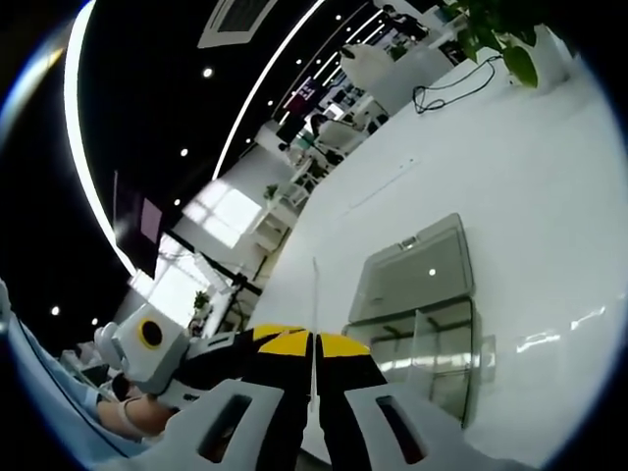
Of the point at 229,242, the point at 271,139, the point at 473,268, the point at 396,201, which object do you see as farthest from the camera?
the point at 271,139

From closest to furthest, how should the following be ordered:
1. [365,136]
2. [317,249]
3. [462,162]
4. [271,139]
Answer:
[462,162]
[317,249]
[365,136]
[271,139]

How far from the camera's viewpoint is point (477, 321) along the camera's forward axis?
0.145m

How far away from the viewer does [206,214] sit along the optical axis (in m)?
4.747

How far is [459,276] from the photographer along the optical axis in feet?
0.555

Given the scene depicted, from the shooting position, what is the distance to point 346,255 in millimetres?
453

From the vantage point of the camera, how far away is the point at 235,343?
0.162m

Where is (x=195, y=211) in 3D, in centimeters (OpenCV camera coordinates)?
(-300.7, -73.7, 464.0)

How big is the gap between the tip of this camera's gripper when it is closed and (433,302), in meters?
0.112

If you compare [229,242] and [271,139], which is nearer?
[229,242]

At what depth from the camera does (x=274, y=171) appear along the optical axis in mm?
5923

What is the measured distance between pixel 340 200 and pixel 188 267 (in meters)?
4.607

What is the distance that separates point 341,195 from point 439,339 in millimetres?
637

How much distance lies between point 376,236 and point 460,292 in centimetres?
25.0

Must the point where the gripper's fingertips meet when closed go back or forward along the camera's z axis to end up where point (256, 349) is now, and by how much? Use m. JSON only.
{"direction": "forward", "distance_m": 0.035}

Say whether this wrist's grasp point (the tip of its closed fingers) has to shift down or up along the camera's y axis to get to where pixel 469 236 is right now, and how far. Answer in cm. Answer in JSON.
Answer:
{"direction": "up", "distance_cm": 6.6}

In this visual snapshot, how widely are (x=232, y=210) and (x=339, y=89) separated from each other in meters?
4.556

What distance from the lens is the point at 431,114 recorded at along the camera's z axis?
49.3 cm

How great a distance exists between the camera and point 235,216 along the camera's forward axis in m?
5.100

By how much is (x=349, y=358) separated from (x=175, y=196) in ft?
17.711

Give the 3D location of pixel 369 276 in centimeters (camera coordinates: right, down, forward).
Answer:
(8.2, 5.3, 30.0)

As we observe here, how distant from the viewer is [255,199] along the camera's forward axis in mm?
5525

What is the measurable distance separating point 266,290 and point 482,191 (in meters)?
0.788

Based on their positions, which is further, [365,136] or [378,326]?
[365,136]

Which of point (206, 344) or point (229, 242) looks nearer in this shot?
point (206, 344)

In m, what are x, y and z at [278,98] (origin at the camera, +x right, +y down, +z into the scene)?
(-0.989, -3.884, 4.680)

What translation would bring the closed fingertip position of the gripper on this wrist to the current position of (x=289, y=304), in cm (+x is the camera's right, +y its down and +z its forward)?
(-7.0, 11.2, 41.8)
